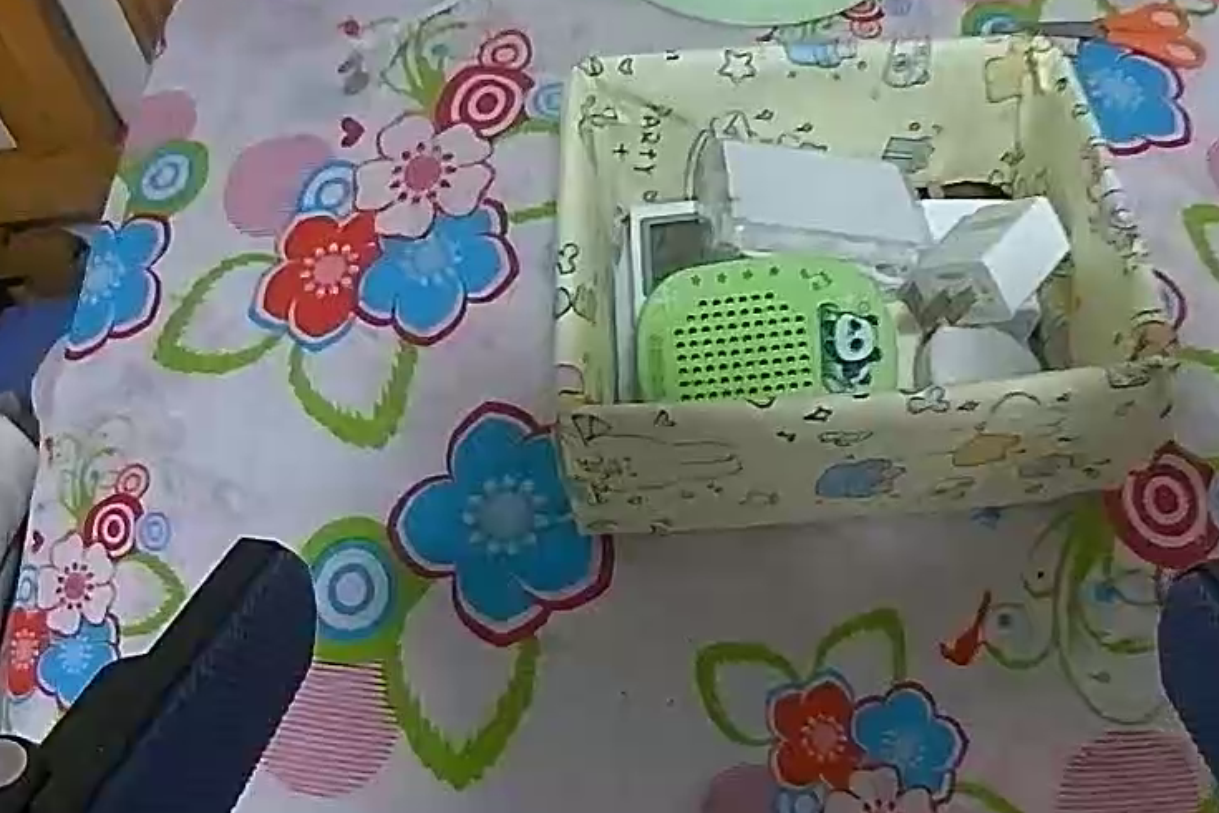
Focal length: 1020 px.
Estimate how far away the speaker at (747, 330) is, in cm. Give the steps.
Real span ≈ 9.1 cm
Opposite edges: (636, 338), (894, 321)
Span in pixels = √((894 − 636)² + (338 − 321)²) = 259 px
Distance from the camera = focal length × real span / span in pixels = 1020 × 9.1 / 259 = 35.8 cm
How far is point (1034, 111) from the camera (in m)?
0.398
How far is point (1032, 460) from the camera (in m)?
0.328
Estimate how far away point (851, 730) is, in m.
0.323
